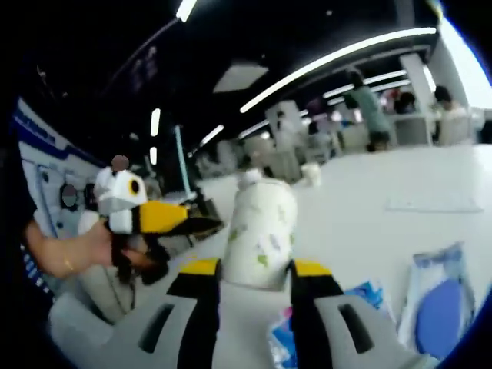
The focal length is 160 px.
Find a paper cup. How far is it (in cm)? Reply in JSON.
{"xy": [258, 253], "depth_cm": 10.0}
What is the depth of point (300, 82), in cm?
434.7
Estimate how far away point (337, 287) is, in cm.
6.6
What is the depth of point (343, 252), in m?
0.243
